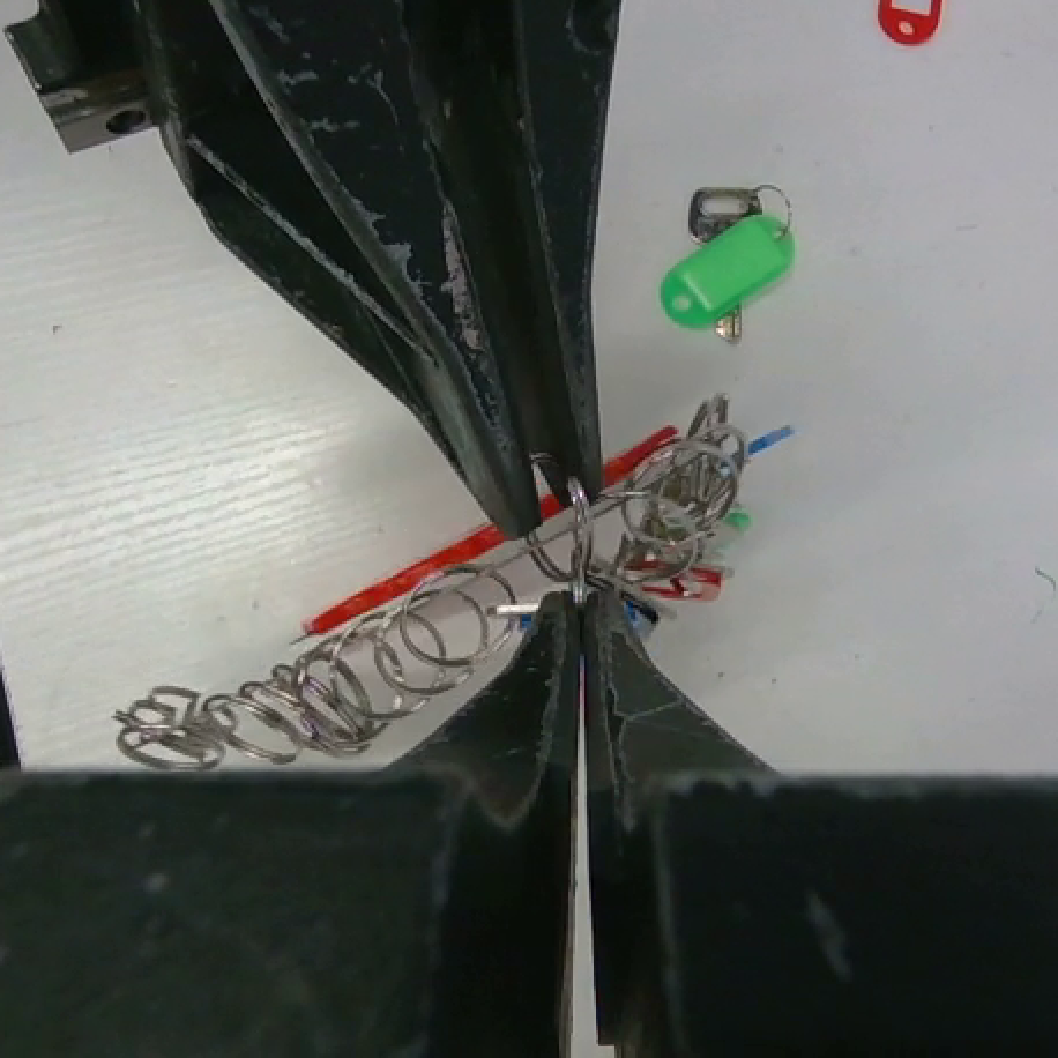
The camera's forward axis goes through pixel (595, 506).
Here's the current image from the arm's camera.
Using a camera-centered coordinate system with x forward, y right, z up, where is the green-tagged key, in mm? Answer: (285, 49, 80)
Relative to the camera, what is the 3D location of the red tag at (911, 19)? Give three values in mm along the axes x forward, y right, z up. Answer: (318, 112, 173)
